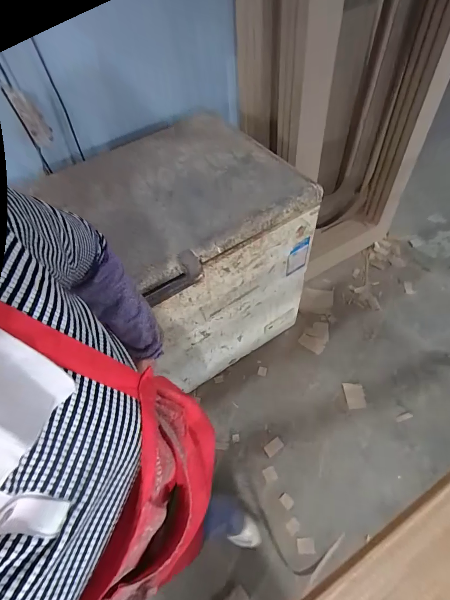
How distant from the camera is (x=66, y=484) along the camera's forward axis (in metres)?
0.214

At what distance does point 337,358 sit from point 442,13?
1373 millimetres

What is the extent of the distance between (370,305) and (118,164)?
146.4cm

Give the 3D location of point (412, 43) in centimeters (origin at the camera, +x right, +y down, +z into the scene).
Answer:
(70.5, -96.6, 113.1)

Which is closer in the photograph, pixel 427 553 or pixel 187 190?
pixel 427 553

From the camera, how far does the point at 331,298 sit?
1739 mm

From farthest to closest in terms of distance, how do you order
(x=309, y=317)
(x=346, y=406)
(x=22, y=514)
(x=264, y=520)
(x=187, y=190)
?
(x=309, y=317) > (x=346, y=406) > (x=264, y=520) > (x=187, y=190) > (x=22, y=514)

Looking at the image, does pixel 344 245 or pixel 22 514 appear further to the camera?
pixel 344 245

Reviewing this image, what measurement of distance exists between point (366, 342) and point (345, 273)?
50.4 centimetres

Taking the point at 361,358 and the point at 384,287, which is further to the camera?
the point at 384,287

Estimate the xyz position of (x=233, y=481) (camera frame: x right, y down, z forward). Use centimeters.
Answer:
(3.5, 73.4, 121.6)

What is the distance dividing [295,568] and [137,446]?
123.0 cm

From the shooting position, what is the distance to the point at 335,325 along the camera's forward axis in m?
1.680

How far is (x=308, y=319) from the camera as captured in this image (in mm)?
1666

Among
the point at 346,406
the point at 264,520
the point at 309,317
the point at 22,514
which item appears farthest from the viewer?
the point at 309,317

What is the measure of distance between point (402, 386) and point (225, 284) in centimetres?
103.5

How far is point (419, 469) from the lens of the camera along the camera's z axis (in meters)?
1.191

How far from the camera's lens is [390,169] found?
1746 millimetres

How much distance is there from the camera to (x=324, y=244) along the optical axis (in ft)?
5.928

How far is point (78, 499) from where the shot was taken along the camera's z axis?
0.211 meters

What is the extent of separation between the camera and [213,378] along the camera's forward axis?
151.6 centimetres

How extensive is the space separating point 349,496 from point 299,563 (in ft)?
0.993

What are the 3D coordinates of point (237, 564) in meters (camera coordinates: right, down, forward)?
(0.048, 0.976, 1.107)
